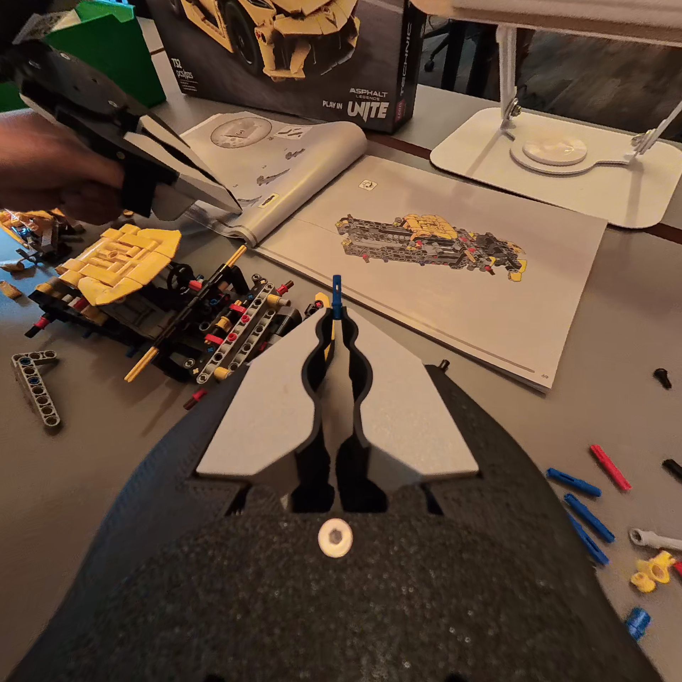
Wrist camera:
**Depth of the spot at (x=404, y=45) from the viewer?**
0.300 meters

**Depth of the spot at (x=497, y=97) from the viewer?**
1.725 meters

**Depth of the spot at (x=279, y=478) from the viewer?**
0.067 meters

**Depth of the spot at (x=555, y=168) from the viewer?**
0.294 meters

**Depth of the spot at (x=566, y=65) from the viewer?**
2.075 meters

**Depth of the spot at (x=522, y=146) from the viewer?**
0.316 meters

